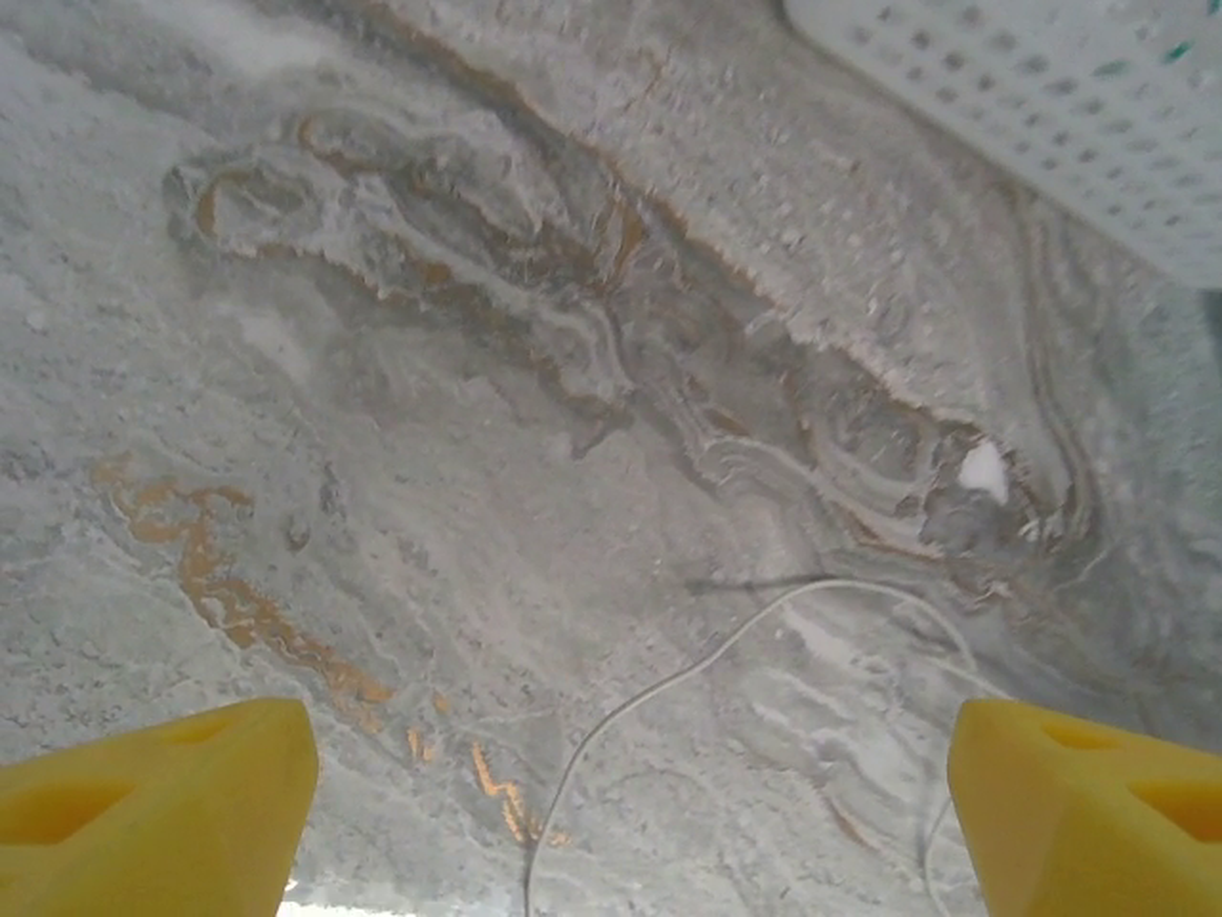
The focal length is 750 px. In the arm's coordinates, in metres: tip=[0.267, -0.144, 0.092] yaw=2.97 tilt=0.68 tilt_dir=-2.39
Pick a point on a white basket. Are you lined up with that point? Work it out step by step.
White basket: at (1093, 96)
Spot straight below the gripper: (474, 645)
Error right in the picture ≈ 0.132 m
Error up in the picture ≈ 0.126 m
Picture right, in the arm's axes = (cos(yaw), sin(yaw)) = (cos(2.97), sin(2.97)) = (-0.985, 0.171)
Picture up, in the arm's axes = (-sin(yaw), cos(yaw)) = (-0.171, -0.985)
Move = error right × picture right + error up × picture up = 0.132 × (-0.985, 0.171) + 0.126 × (-0.171, -0.985) = (-0.152, -0.102) m
New position = tip + move = (0.267, -0.144) + (-0.152, -0.102) = (0.115, -0.246) m
Distance to move = √((-0.152)² + (-0.102)²) = 0.183 m
Lined up (within 0.02 m)? 0.183 ≥ 0.02, so no
